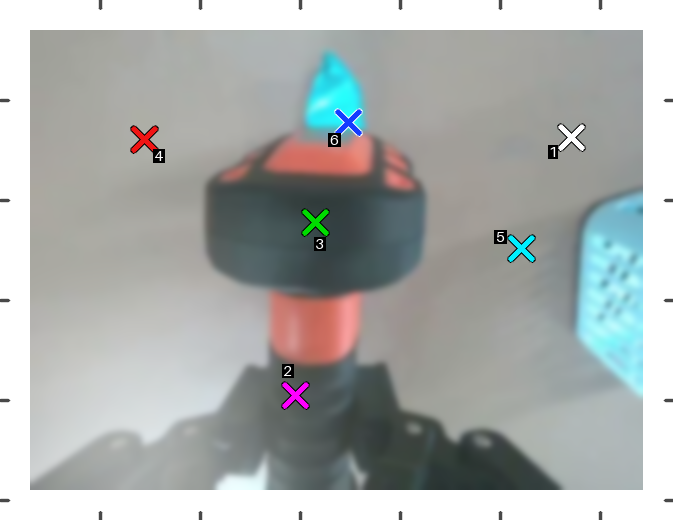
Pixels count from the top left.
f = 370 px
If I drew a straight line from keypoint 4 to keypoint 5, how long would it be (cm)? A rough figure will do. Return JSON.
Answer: {"result_cm": 33}
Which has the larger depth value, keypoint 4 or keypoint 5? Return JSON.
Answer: {"result": "keypoint 5"}
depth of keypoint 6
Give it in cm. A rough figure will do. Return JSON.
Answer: {"result_cm": 23}
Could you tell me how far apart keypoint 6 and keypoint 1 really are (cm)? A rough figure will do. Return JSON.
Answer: {"result_cm": 22}
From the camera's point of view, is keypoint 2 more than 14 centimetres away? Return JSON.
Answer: {"result": false}
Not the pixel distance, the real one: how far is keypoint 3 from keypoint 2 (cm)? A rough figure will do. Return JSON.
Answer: {"result_cm": 6}
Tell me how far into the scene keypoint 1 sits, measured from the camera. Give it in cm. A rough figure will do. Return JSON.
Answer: {"result_cm": 32}
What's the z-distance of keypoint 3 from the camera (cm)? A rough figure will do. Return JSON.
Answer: {"result_cm": 8}
